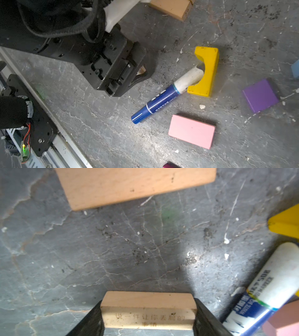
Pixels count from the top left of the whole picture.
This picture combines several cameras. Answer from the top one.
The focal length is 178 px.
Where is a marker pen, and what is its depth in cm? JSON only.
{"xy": [166, 97], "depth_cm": 25.5}
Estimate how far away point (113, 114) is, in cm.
31.1
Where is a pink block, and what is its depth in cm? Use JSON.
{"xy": [191, 130], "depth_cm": 24.0}
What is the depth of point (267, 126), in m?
0.219
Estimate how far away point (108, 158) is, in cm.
30.9
